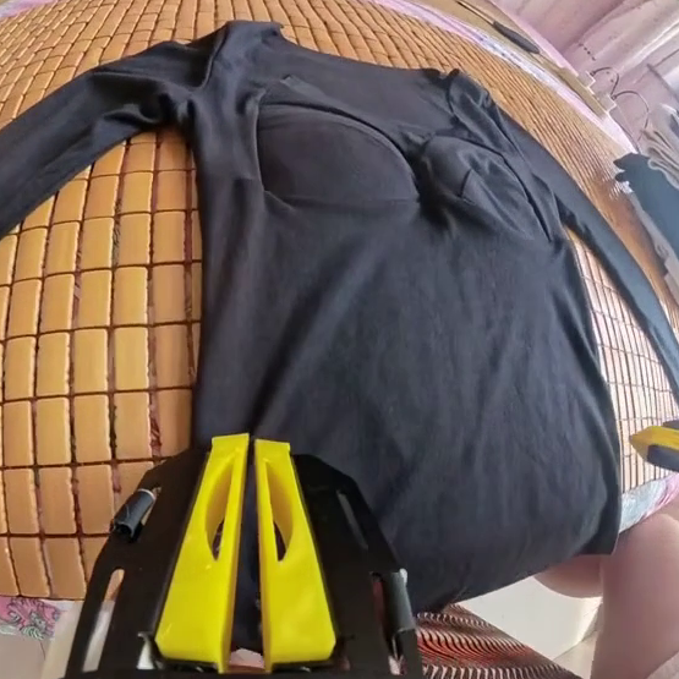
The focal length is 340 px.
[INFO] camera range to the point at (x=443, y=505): 24.3 centimeters
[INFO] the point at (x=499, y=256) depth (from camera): 34.6 centimeters
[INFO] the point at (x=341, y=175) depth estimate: 28.9 centimeters
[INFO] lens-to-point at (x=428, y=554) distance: 23.1 centimeters
